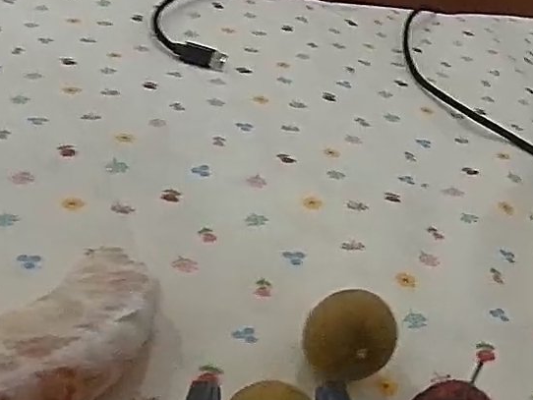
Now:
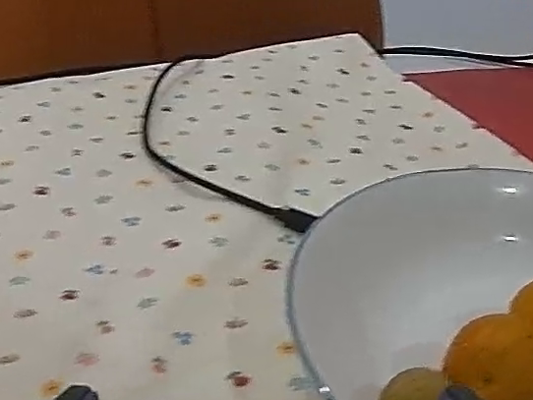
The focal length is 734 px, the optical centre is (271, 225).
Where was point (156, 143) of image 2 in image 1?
[427, 78]
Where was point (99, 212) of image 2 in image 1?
[392, 129]
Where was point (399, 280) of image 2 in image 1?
out of view
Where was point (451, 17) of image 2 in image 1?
out of view
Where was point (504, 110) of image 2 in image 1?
out of view
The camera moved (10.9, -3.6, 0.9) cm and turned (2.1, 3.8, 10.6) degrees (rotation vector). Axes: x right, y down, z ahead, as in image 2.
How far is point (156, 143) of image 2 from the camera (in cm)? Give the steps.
Match in image 1: (427, 78)
Lens distortion: small
Without the rotation = (427, 78) rotated by (-2.1, -3.8, -10.6) degrees = (350, 86)
Shift in x = 350 − 156 = 194 px
Pixels from centre = 350 − 271 = 79 px
Depth = (focal length × move right − pixels from centre × move ahead) / shift = (734 × 10.9 − 79 × 0.9) / 194 = (8000.6 − 71.1) / 194 = 7929.5 / 194 = 40.9 cm
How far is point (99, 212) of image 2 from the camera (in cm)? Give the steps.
Match in image 1: (392, 129)
Lens distortion: small
Without the rotation = (392, 129) rotated by (-2.1, -3.8, -10.6) degrees = (325, 141)
Shift in x = 325 − 99 = 226 px
Pixels from centre = 325 − 271 = 54 px
Depth = (focal length × move right − pixels from centre × move ahead) / shift = (734 × 10.9 − 54 × 0.9) / 226 = (8000.6 − 48.6) / 226 = 7952 / 226 = 35.2 cm
